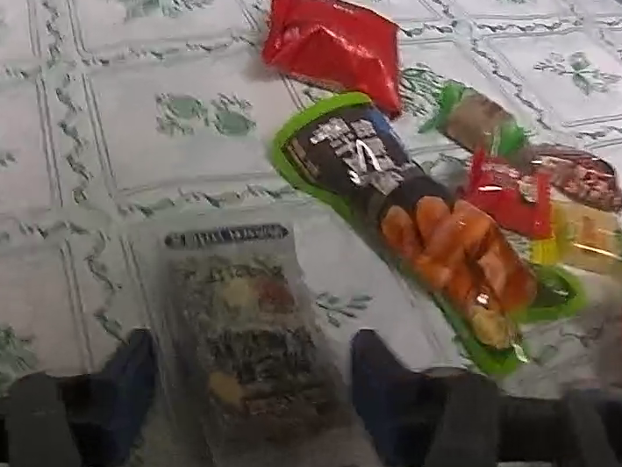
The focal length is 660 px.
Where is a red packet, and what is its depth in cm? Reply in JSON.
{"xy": [331, 43], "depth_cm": 26.0}
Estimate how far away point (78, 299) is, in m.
0.190
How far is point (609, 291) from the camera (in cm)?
21.3
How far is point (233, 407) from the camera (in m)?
0.141
